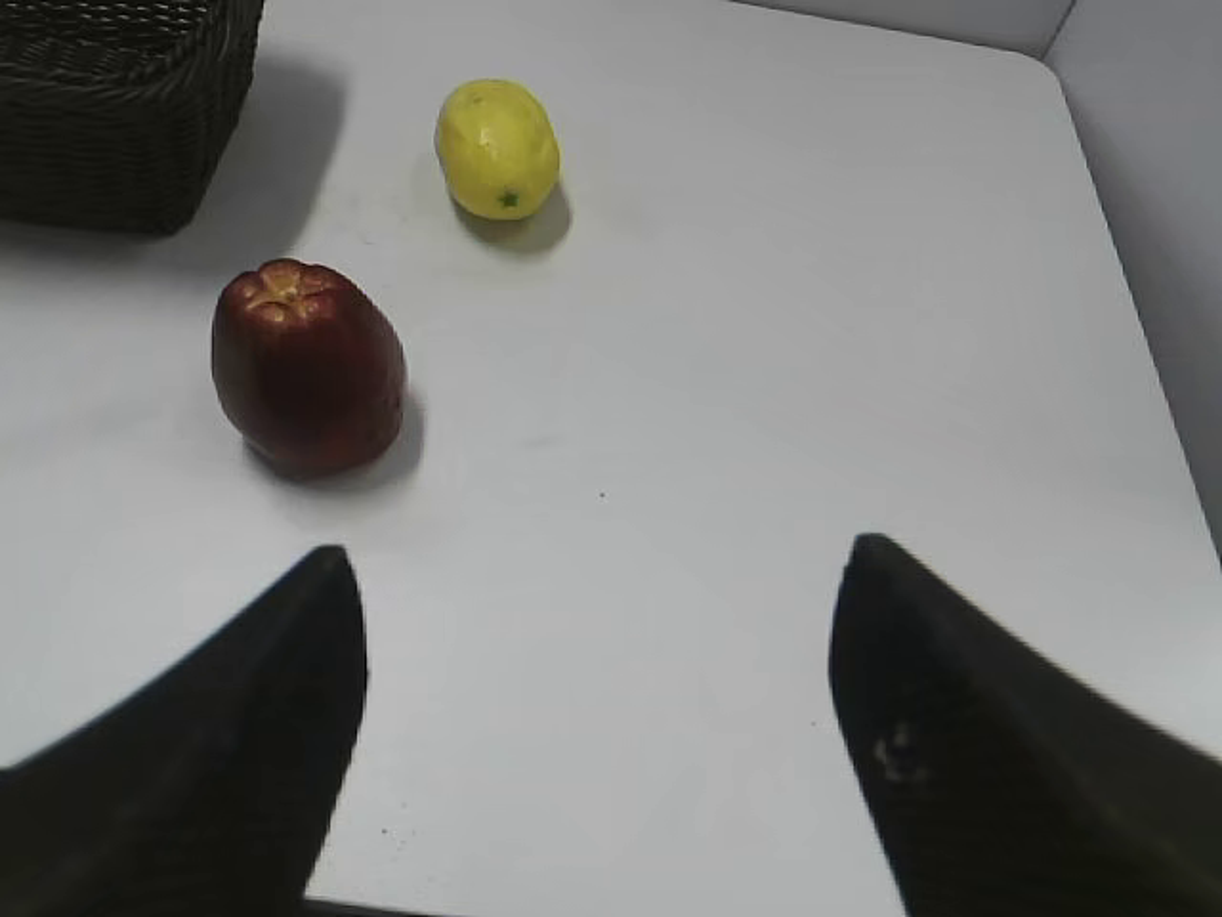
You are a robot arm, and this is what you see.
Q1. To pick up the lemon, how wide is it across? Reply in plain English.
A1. A grasp on the lemon requires a jaw opening of about 6.3 cm.

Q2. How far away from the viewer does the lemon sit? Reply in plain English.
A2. The lemon lies at roughly 45.8 cm from the camera.

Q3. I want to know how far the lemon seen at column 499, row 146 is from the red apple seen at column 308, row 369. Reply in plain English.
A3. A straight line from the lemon to the red apple would be 17.2 cm long.

